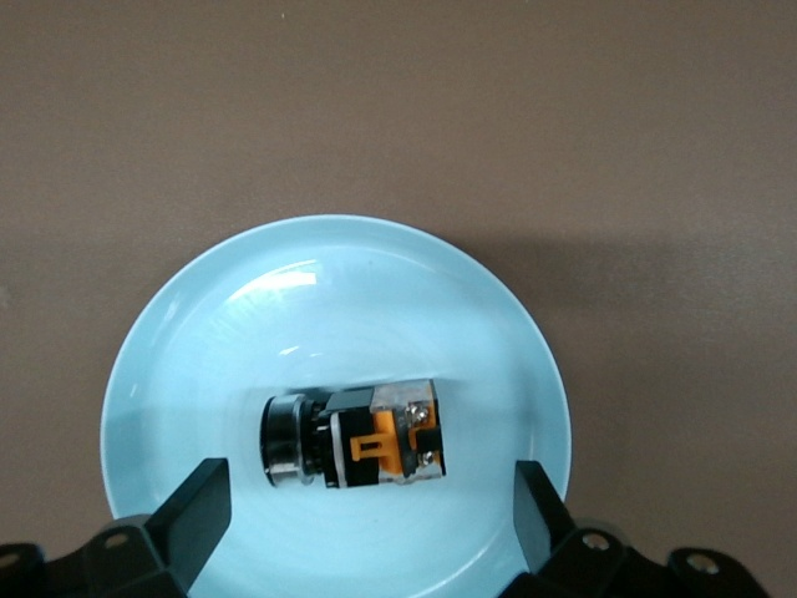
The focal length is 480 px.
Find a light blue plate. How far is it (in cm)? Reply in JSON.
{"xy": [333, 302], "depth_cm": 19.6}
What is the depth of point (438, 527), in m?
0.205
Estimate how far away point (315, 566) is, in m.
0.208
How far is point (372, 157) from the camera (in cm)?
19.9
